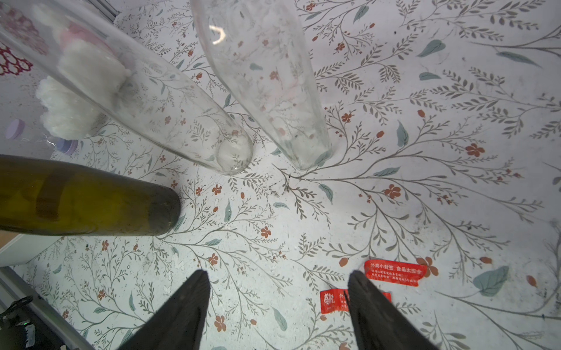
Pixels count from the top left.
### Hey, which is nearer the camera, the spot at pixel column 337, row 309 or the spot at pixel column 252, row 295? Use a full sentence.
Looking at the spot at pixel column 337, row 309 and the spot at pixel column 252, row 295, what sits nearer the lens is the spot at pixel column 337, row 309.

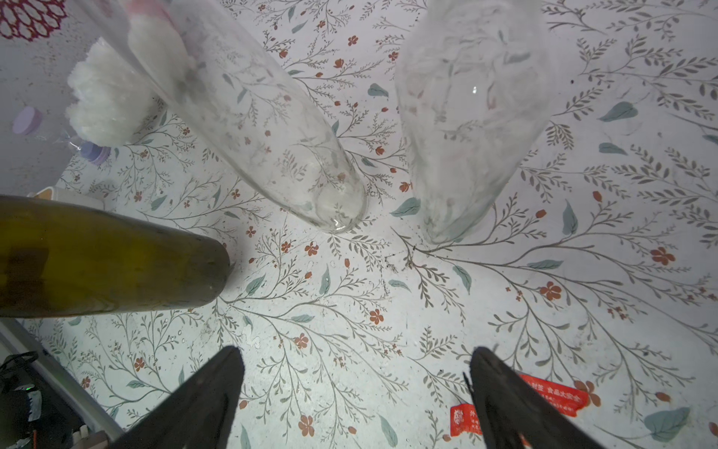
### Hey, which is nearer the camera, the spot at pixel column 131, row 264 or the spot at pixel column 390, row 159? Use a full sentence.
Looking at the spot at pixel column 131, row 264 and the spot at pixel column 390, row 159, what sits nearer the lens is the spot at pixel column 131, row 264.

